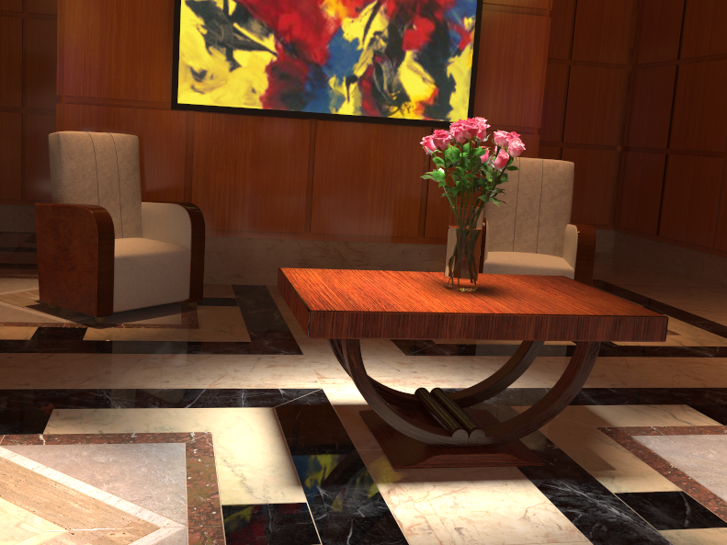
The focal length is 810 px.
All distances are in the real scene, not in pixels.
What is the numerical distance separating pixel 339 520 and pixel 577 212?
654 centimetres

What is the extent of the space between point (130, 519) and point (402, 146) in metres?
3.76

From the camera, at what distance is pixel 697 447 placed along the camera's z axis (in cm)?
302

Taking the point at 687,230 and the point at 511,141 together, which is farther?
the point at 687,230

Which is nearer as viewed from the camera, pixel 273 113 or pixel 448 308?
pixel 448 308

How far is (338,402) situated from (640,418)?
3.94 ft

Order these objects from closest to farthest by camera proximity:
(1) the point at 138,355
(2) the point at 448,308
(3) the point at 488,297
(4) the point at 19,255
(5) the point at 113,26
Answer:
1. (2) the point at 448,308
2. (3) the point at 488,297
3. (1) the point at 138,355
4. (5) the point at 113,26
5. (4) the point at 19,255

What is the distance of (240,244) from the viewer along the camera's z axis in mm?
5400

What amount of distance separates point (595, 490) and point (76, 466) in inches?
62.8

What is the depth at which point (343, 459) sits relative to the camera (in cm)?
266

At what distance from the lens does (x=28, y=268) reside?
5491 millimetres

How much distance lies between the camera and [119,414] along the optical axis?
2911mm

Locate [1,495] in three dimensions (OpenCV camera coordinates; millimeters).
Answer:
(-1001, 617, 2239)

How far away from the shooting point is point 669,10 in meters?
7.51

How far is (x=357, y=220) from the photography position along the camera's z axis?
217 inches

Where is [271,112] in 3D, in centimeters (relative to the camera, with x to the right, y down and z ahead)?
(-59, -103, 519)

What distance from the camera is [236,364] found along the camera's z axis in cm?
363

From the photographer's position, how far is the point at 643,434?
3115 mm

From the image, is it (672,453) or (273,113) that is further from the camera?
(273,113)

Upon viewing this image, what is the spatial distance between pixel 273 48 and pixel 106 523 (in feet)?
12.0

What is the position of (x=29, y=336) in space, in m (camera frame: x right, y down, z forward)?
(-1.59, 0.31, 3.83)

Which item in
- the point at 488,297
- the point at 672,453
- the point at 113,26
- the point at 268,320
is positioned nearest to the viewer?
the point at 488,297

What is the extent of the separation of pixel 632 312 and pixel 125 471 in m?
1.67
